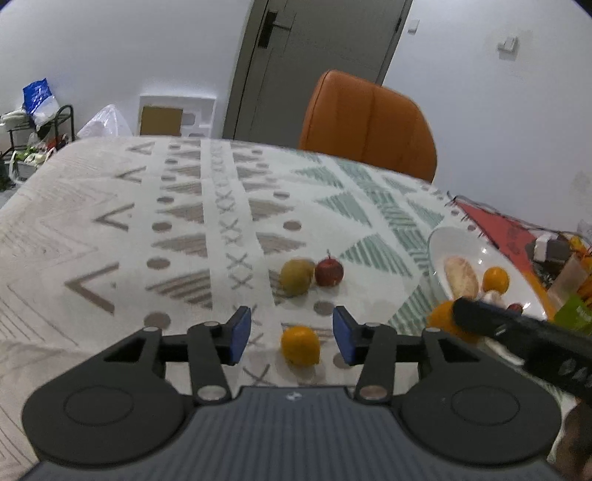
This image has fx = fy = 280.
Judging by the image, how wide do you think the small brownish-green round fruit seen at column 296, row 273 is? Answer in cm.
about 2.5 centimetres
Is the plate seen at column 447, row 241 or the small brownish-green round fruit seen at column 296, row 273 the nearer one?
the small brownish-green round fruit
